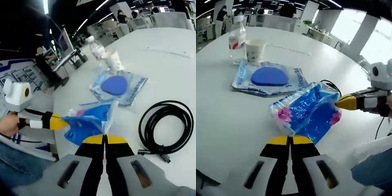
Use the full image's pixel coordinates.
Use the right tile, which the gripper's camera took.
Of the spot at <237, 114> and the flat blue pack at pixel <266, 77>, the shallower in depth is the spot at <237, 114>.
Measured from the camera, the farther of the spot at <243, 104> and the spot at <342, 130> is the spot at <342, 130>.
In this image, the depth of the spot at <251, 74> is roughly 22.7 centimeters.
